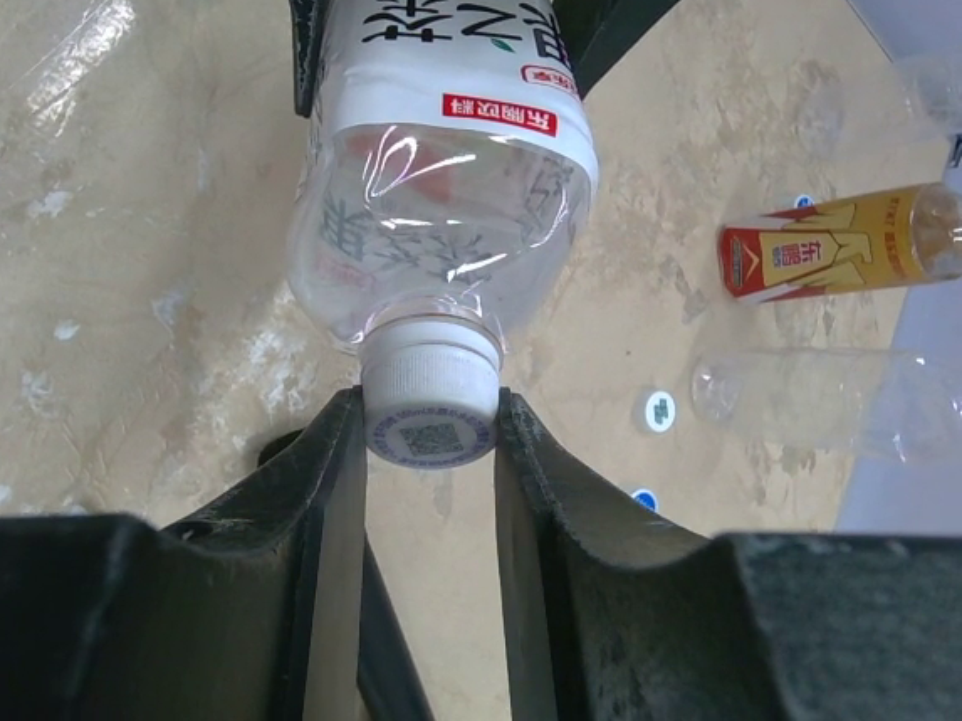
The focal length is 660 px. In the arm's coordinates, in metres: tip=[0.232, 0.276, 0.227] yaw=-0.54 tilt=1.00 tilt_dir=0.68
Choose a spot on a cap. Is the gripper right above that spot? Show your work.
Cap: at (430, 368)
Where the gripper would land: (431, 407)
Offset right in the image ≈ -0.009 m
Offset up in the image ≈ 0.010 m
Image right, in the arm's axes = (cos(yaw), sin(yaw)) = (cos(-0.54), sin(-0.54)) = (0.858, -0.514)
Image up, in the arm's axes = (-sin(yaw), cos(yaw)) = (0.514, 0.858)
Move = offset right · image right + offset up · image up = -0.009 · (0.858, -0.514) + 0.010 · (0.514, 0.858) = (-0.003, 0.013) m
Target = tip + move = (0.232, 0.276) + (-0.003, 0.013) = (0.229, 0.289) m
Distance to move = √((-0.003)² + 0.013²) = 0.013 m
Lined up (within 0.02 m)? 0.013 < 0.02, so yes
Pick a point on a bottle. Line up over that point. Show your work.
Bottle: at (449, 187)
Where the gripper would land: (431, 407)
Offset right in the image ≈ 0.000 m
Offset up in the image ≈ 0.049 m
Image right, in the arm's axes = (cos(yaw), sin(yaw)) = (cos(-0.54), sin(-0.54)) = (0.858, -0.514)
Image up, in the arm's axes = (-sin(yaw), cos(yaw)) = (0.514, 0.858)
Move = offset right · image right + offset up · image up = 0.000 · (0.858, -0.514) + 0.049 · (0.514, 0.858) = (0.025, 0.042) m
Target = tip + move = (0.232, 0.276) + (0.025, 0.042) = (0.257, 0.318) m
Distance to move = √(0.025² + 0.042²) = 0.049 m
Already lined up (within 0.02 m)? 0.049 ≥ 0.02, so no
